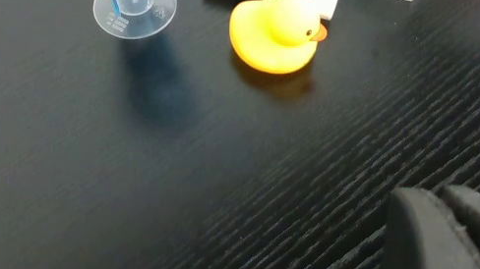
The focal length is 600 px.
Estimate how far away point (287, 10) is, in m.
0.320
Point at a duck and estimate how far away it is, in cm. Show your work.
Location: (276, 33)
Edge pixels: (232, 44), (323, 25)
Apparent size = sqrt((323 - 232)^2 + (44 - 25)^2) = 93 px
Physical size ≈ 5.3 cm
Depth = focal length * physical size / apparent size = 600 * 5.3 / 93 = 34.2 cm
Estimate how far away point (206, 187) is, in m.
0.307
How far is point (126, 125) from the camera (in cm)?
33.0
